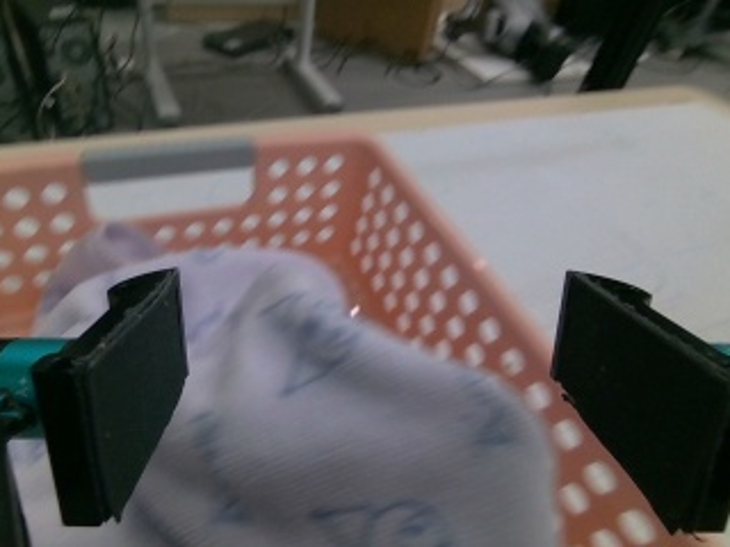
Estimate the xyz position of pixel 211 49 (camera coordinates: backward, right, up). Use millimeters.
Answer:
(-2091, -669, 976)

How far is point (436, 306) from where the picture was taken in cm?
23.7

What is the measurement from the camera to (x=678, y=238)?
40.2cm

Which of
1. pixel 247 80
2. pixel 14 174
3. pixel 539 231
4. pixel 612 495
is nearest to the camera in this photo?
pixel 612 495

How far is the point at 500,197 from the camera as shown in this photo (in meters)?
0.403

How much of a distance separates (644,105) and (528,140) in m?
0.218

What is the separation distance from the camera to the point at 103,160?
0.220 m

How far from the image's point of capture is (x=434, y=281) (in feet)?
0.775

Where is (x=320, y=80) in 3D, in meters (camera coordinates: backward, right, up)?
(-1.877, -0.172, 0.735)

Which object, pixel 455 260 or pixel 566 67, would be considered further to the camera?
pixel 566 67

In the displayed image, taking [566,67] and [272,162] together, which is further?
[566,67]

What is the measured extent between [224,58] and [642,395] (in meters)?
2.273

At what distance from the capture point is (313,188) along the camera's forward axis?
0.280m

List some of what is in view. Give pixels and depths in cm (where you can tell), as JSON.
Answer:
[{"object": "cloth", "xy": [341, 420]}, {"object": "basket", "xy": [409, 229], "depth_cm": 24.7}]

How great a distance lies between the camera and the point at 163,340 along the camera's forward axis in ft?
0.284

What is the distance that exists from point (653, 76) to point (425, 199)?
9.638ft

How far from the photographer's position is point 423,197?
0.780 ft

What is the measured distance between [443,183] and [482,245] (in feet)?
0.243
